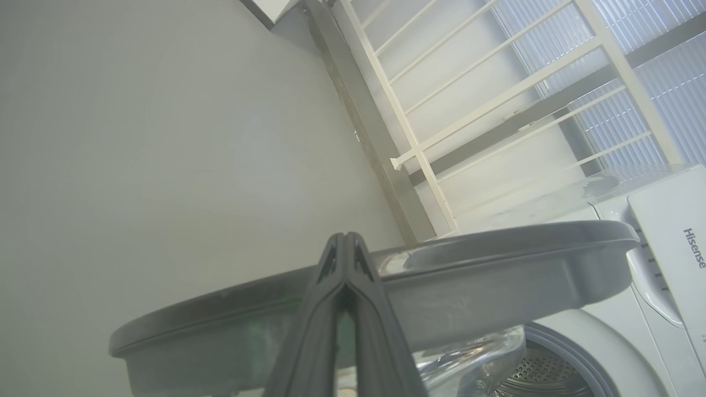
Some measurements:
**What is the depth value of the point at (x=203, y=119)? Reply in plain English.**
From the viewpoint of this photo, the point at (x=203, y=119) is 72.1 centimeters away.

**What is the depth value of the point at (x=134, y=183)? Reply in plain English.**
From the viewpoint of this photo, the point at (x=134, y=183) is 54.3 centimeters away.

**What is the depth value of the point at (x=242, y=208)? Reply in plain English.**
From the viewpoint of this photo, the point at (x=242, y=208) is 69.8 centimeters away.

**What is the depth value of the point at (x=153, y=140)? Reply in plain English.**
From the viewpoint of this photo, the point at (x=153, y=140) is 60.3 centimeters away.

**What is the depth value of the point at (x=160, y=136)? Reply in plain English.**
From the viewpoint of this photo, the point at (x=160, y=136) is 62.0 centimeters away.

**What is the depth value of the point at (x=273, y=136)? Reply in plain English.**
From the viewpoint of this photo, the point at (x=273, y=136) is 87.4 centimeters away.

